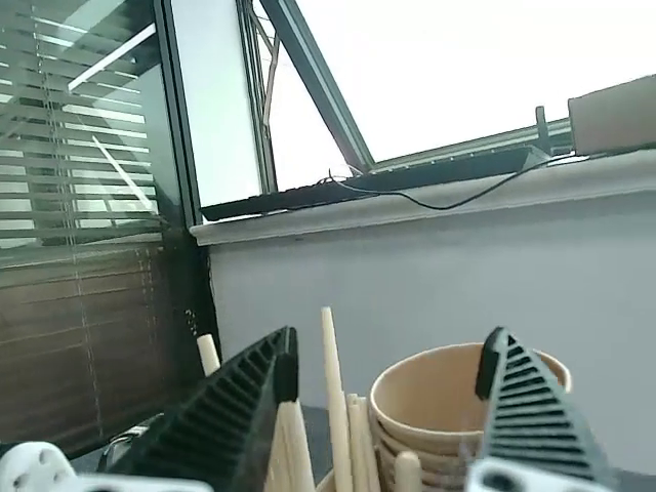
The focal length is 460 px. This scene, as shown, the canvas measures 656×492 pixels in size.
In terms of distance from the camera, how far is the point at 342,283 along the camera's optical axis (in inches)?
24.79

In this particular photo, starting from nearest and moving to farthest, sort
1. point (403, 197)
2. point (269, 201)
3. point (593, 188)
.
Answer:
point (593, 188) → point (403, 197) → point (269, 201)

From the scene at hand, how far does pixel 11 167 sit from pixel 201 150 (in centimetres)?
28.7

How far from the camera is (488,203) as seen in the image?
47.4cm

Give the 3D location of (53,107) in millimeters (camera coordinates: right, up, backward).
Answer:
(-434, 212, -705)

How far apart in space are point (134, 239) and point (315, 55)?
426 millimetres

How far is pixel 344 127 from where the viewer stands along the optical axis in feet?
2.59

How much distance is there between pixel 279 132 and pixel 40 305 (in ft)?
1.64

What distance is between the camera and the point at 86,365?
664mm

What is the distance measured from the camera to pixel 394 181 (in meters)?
0.54

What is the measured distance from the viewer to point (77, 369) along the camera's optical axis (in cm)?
65.7

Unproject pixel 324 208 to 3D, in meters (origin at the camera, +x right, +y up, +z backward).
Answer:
(-0.020, 0.051, -0.612)

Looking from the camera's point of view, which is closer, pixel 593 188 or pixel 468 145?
pixel 593 188

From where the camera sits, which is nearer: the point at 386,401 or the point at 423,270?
the point at 386,401

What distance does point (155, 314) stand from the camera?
0.73 meters

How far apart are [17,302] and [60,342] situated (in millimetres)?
78

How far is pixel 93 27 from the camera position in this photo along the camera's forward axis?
0.76 m

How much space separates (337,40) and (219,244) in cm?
41.0

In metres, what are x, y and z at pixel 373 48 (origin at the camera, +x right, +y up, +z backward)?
(0.057, 0.329, -0.771)

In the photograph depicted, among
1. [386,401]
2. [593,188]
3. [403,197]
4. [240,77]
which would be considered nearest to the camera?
[386,401]

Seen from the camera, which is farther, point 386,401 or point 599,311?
point 599,311

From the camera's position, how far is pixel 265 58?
0.90m

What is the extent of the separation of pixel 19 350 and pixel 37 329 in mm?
33
